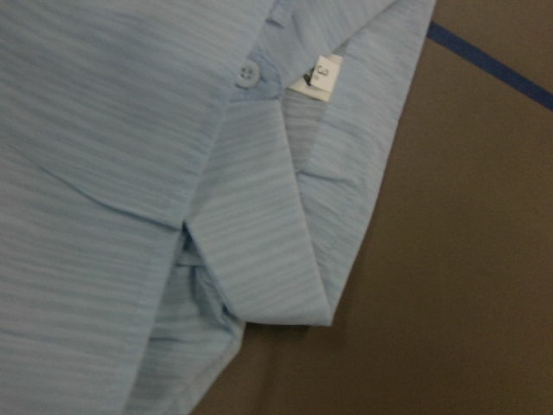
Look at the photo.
The distance from the camera to pixel (95, 137) is 15.9 cm.
As far as I can tell, pixel (340, 52) is 19.6 cm from the camera.
The depth at pixel (136, 199) is 16.2 cm.
Pixel (237, 256) lies at roughly 17.0 cm from the camera.
Given pixel (539, 310) and pixel (90, 193), the farther one from the lens is pixel (539, 310).
Along the camera's viewing axis, pixel (124, 312) is 15.5 cm out.
The direct distance between pixel (237, 256) and pixel (340, 52) works out to 11.1 cm.
